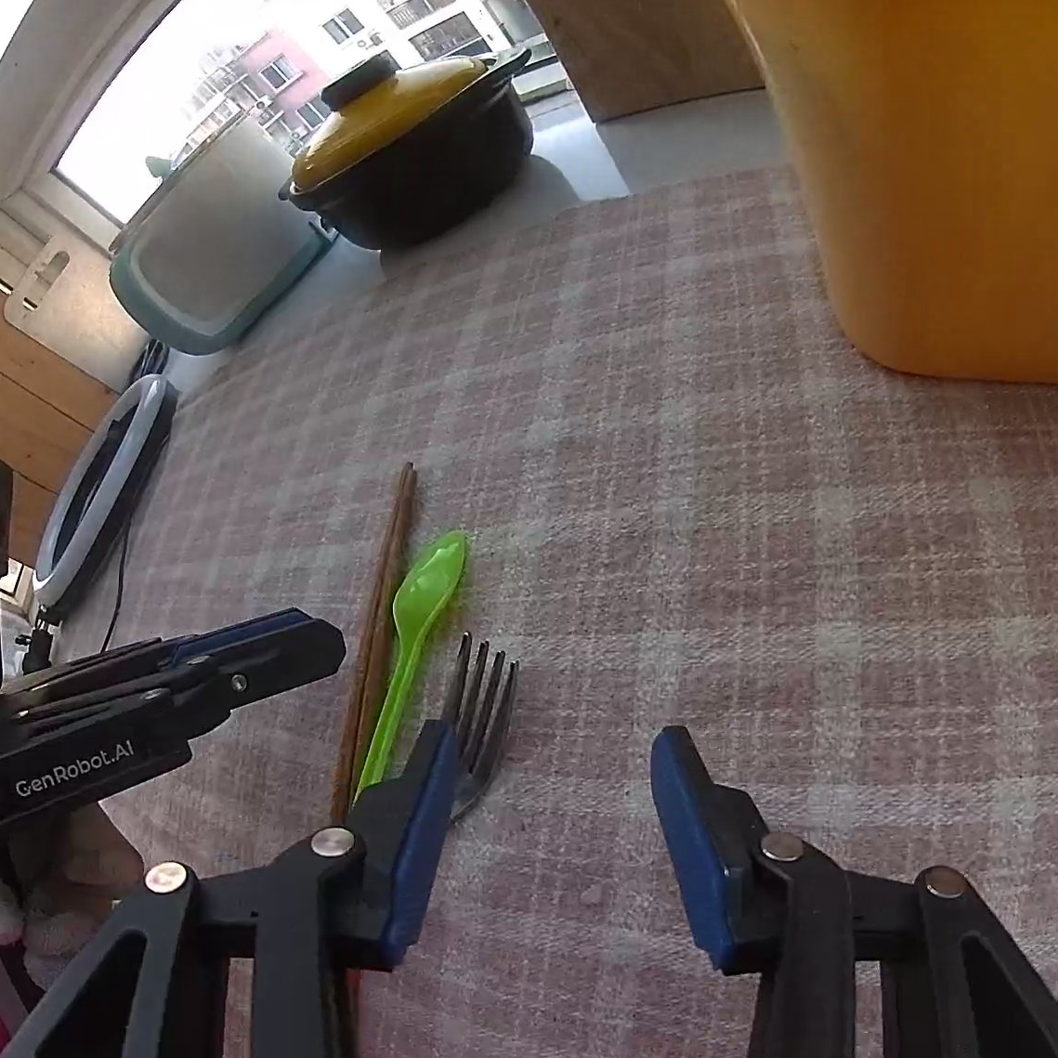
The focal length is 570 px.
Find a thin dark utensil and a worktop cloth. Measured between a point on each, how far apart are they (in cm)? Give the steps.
Thin dark utensil: at (476, 705), depth ≈ 16.2 cm
Worktop cloth: at (982, 630), depth ≈ 11.0 cm
Gap across the image ≈ 12.9 cm
Depth gap = 16.2 − 11.0 = 5.2 cm
Total distance = √(gap across the image² + depth gap²) = √(12.9² + 5.2²) = 13.9 cm
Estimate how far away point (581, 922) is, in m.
0.129
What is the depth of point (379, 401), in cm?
25.1
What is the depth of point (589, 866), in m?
0.135
